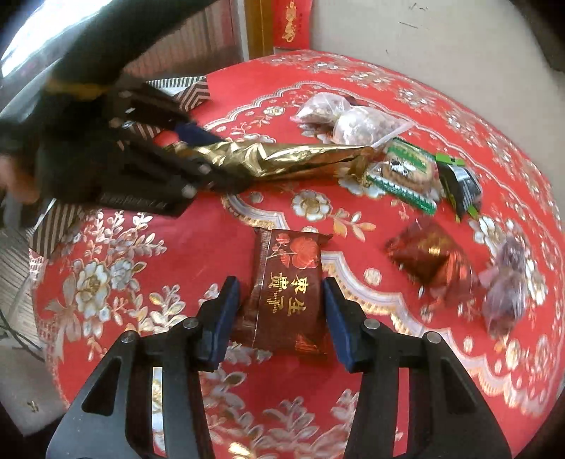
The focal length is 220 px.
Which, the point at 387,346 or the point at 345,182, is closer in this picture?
the point at 387,346

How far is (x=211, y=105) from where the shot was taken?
26.6 centimetres

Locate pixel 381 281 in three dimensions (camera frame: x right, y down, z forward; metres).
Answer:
(0.065, 0.033, 0.127)

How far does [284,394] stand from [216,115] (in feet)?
0.969

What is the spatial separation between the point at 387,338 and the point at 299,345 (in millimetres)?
48

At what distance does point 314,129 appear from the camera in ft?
0.710

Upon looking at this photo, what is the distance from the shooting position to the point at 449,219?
15.1 centimetres

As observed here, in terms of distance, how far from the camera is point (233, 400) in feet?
0.302

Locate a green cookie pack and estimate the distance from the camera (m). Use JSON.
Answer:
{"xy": [405, 173], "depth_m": 0.149}

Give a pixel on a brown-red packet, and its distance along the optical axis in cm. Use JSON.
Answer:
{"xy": [286, 300], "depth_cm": 10.6}

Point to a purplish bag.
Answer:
(505, 282)

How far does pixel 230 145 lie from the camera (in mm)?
155

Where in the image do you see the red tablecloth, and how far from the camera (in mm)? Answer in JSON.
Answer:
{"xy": [176, 247], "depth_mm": 145}

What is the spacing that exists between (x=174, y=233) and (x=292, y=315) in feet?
0.348

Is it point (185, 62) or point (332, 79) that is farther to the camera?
point (185, 62)

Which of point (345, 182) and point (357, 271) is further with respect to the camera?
point (345, 182)

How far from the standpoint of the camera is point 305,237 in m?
0.124

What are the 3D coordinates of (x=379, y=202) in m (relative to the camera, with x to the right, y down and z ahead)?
(0.080, -0.023, 0.161)

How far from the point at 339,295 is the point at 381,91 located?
37.6 centimetres

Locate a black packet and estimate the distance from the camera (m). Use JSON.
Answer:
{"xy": [459, 186], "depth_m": 0.133}

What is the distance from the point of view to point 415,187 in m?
0.150

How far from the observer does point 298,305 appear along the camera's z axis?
105 mm
